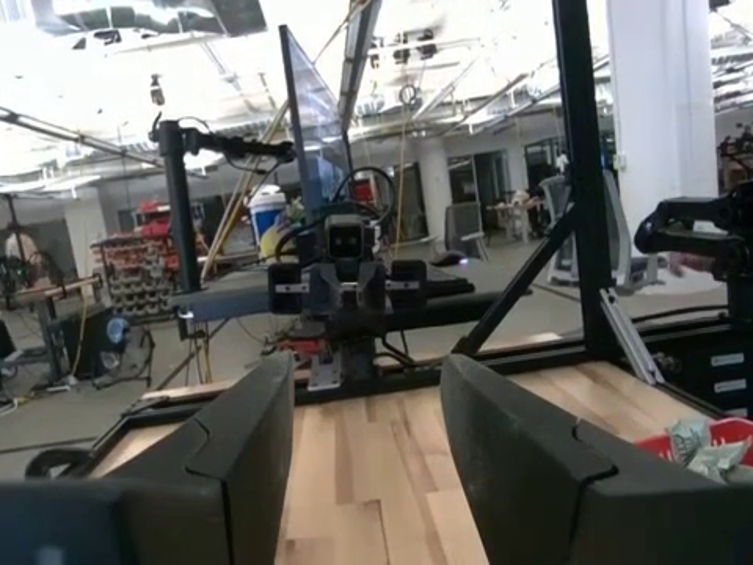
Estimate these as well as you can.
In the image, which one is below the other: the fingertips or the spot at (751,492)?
The spot at (751,492).
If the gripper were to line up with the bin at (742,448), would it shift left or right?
Right.
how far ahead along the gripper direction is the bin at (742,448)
18.3 cm.
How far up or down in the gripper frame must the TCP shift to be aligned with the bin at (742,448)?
Down by 16.0 cm.
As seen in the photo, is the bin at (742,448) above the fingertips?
No.
